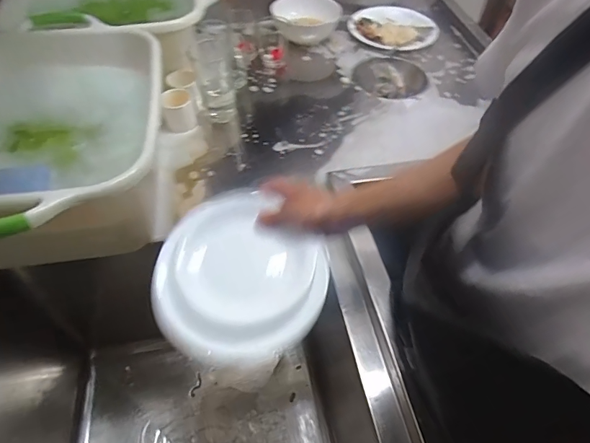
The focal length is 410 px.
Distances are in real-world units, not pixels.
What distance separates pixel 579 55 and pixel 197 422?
85.7cm

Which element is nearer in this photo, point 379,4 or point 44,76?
point 44,76

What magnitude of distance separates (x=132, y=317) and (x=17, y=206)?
0.51m

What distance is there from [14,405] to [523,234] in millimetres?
1010

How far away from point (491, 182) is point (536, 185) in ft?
0.17

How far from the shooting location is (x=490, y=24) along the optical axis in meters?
1.36

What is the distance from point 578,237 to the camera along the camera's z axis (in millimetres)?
210

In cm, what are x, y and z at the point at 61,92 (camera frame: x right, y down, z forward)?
(-42.6, -23.5, 73.7)

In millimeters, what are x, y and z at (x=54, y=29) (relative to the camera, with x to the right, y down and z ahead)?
(-423, -336, 711)

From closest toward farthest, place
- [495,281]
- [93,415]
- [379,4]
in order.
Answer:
[495,281]
[93,415]
[379,4]

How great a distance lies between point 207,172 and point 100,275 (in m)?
0.31

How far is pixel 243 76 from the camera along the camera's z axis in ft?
3.10

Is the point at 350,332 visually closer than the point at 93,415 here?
Yes

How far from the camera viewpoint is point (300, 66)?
3.407 ft

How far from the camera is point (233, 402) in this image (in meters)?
0.85

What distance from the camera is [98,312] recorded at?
2.884ft

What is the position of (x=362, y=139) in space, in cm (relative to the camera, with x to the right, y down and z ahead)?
(13.8, -16.6, 83.5)

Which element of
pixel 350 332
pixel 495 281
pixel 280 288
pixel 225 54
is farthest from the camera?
pixel 225 54

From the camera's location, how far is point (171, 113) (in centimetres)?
78.8

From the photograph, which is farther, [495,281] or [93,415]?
[93,415]

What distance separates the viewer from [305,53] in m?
1.00

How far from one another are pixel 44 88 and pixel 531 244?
80.2 cm

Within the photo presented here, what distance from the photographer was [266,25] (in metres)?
1.02
